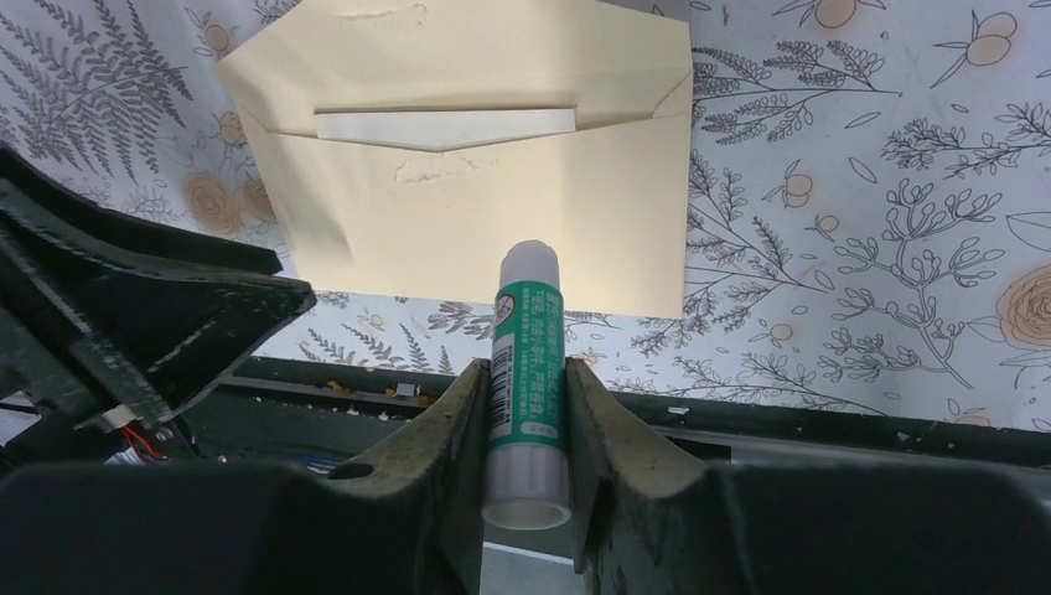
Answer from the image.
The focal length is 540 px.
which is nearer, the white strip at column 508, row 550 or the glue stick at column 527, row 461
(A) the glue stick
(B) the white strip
A
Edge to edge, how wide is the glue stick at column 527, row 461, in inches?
0.7 inches.
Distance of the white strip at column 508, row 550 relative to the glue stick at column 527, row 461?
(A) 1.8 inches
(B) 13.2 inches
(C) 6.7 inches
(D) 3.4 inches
B
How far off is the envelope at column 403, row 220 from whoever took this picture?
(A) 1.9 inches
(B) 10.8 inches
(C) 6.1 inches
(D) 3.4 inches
B
